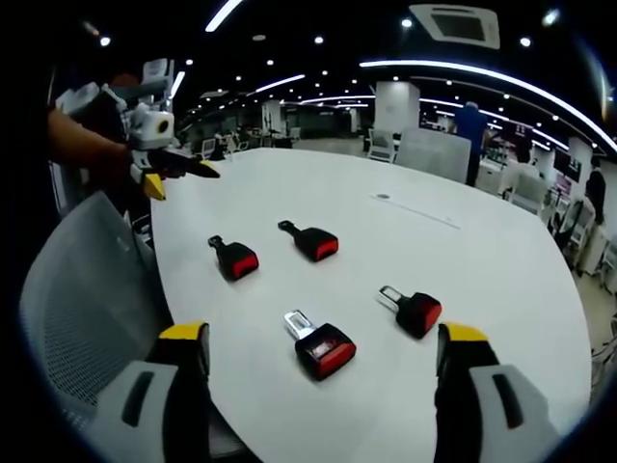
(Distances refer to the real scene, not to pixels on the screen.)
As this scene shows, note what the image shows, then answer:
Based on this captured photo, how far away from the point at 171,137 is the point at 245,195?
0.358 m

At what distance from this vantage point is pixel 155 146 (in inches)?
9.49

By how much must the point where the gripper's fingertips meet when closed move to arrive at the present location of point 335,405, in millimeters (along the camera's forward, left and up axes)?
(14, -15, -95)

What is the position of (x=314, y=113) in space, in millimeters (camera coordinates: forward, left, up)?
(5825, 9, 4048)

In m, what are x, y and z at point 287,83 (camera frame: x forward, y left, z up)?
(4.993, 0.851, 4.770)

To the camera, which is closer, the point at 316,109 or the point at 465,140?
the point at 465,140

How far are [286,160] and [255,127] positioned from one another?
5.762m

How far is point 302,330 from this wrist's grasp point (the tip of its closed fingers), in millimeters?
104

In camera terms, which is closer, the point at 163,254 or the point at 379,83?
the point at 163,254

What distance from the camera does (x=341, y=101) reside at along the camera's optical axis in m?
5.538

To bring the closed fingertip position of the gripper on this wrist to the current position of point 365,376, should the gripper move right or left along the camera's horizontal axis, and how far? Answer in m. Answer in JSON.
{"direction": "right", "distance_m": 0.047}

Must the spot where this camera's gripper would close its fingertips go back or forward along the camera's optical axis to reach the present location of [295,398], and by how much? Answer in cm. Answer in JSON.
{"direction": "forward", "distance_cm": 2.0}

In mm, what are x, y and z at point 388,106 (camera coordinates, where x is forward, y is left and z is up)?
(4566, -2064, 3622)

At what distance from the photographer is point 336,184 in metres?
0.693

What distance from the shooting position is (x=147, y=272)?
0.280m

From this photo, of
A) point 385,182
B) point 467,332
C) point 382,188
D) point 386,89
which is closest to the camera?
point 467,332

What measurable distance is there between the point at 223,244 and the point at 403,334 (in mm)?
338

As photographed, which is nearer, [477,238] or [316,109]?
[477,238]

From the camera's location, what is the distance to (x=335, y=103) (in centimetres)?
561.0

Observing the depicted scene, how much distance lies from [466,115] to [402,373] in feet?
9.070

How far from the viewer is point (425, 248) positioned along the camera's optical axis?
13.98 inches

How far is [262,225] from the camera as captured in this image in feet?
1.437

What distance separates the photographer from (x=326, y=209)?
19.78 inches

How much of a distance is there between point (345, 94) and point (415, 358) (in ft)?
23.266

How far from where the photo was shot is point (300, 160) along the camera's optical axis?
1119 millimetres

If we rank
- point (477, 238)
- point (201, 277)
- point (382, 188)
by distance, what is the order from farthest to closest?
point (382, 188), point (477, 238), point (201, 277)

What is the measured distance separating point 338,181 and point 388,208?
0.265 metres
